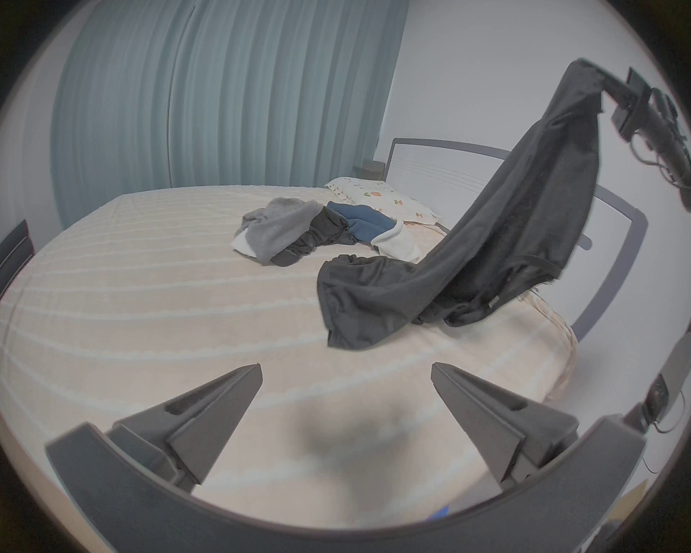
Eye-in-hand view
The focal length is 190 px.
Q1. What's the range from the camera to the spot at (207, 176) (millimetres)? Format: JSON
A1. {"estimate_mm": 1140}

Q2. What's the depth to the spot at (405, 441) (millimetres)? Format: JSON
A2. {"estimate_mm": 160}

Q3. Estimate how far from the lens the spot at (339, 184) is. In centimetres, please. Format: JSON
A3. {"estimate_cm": 110.3}

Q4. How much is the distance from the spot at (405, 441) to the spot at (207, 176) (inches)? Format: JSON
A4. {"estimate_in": 70.0}

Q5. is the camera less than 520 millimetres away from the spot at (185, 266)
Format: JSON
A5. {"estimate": true}

